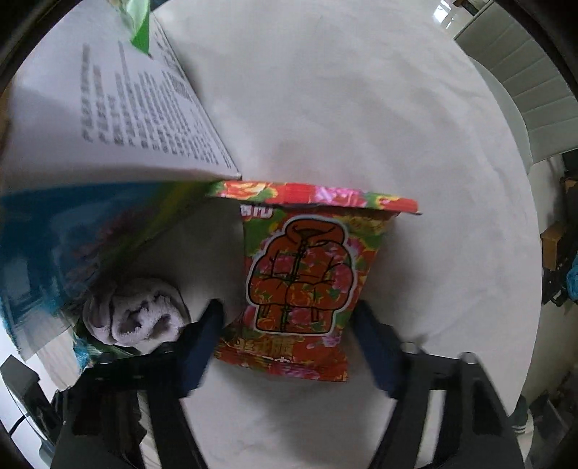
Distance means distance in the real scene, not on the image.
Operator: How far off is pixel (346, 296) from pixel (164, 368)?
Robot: About 7.3 cm
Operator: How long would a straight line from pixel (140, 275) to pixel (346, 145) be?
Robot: About 14.0 cm
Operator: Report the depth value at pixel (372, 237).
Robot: About 7.3 cm
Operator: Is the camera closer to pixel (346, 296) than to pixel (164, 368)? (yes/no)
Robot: No
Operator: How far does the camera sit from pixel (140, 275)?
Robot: About 11.9 cm
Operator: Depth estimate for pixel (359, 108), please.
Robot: About 8.8 cm
